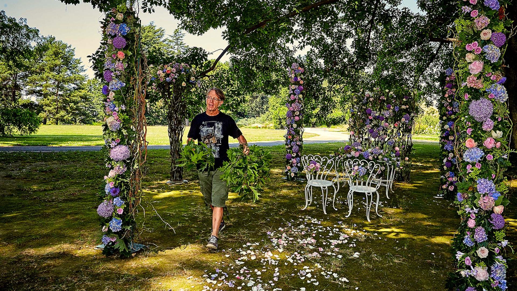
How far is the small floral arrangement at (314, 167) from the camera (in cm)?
624.2
